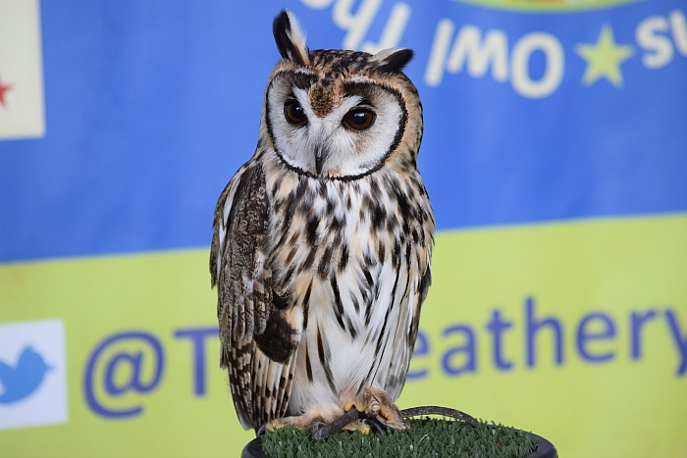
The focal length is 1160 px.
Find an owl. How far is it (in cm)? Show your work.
Pixel: (325, 240)
Edge pixels: (307, 426), (343, 52)
Size in the image = √((343 − 307)² + (426 − 52)²) = 376 px
Actual size ≈ 31.0 cm
Depth = focal length × actual size ÷ size in the image = 1160 × 31.0 ÷ 376 = 95.6 cm
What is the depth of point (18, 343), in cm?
135.9
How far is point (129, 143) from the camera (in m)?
1.37
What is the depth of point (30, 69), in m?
1.35
